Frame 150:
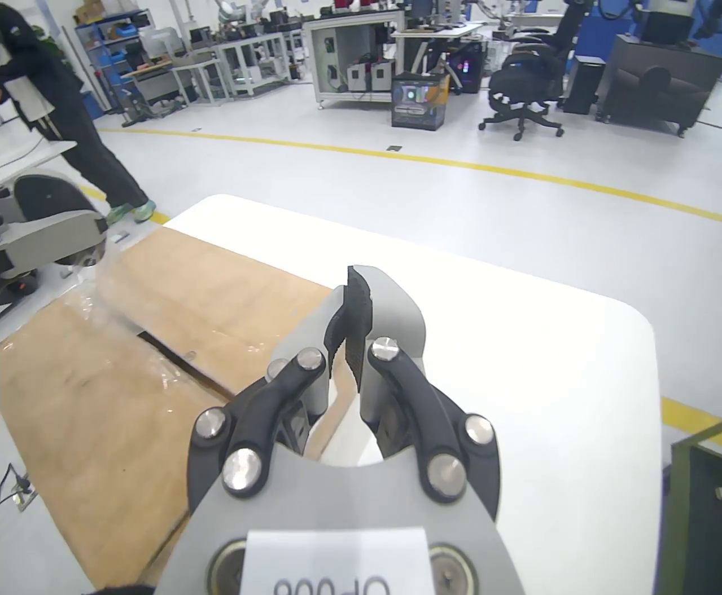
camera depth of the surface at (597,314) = 39.5 centimeters.
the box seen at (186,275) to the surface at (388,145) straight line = 249.9 centimeters.
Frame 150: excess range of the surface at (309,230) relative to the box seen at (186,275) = 30.8 centimeters.
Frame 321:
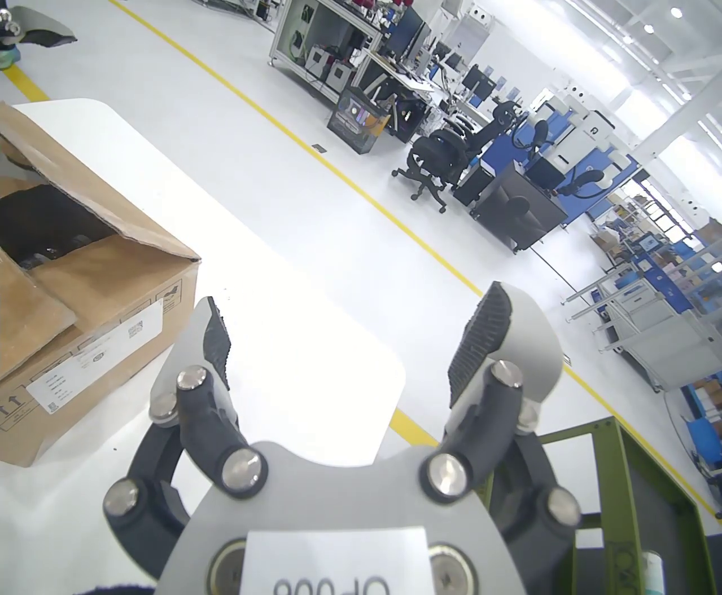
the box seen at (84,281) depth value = 22.5 centimeters.
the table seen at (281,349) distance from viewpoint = 46.4 centimeters.
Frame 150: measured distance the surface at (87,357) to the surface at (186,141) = 382.4 centimeters.
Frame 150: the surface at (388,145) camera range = 235.7 centimeters.
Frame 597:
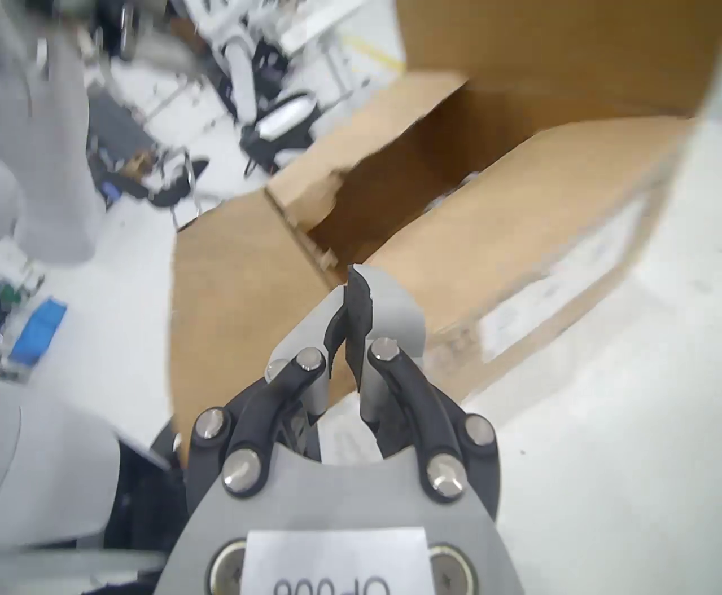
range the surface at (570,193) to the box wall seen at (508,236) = 4.4 centimeters.
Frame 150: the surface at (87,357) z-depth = 22.3 centimeters.
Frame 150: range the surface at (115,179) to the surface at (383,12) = 288.5 centimeters.
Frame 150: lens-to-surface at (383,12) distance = 244.3 centimeters.
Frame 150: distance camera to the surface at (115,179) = 170.8 centimeters.
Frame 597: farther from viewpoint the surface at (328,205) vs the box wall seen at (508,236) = The surface at (328,205).
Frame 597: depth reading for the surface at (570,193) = 15.1 centimeters.
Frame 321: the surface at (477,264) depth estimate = 259.1 centimeters.
